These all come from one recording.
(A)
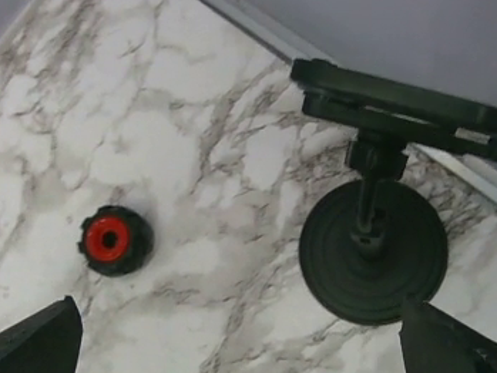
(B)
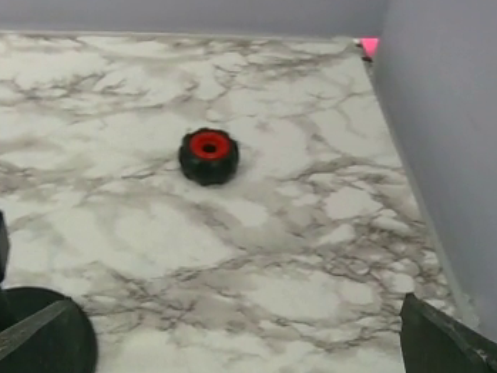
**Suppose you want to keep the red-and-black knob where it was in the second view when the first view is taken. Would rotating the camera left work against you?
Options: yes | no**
no

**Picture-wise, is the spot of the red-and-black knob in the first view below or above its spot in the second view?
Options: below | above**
below

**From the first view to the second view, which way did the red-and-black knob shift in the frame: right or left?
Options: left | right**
right

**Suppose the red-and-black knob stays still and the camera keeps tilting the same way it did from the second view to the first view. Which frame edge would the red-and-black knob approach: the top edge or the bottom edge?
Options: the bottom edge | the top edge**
the bottom edge

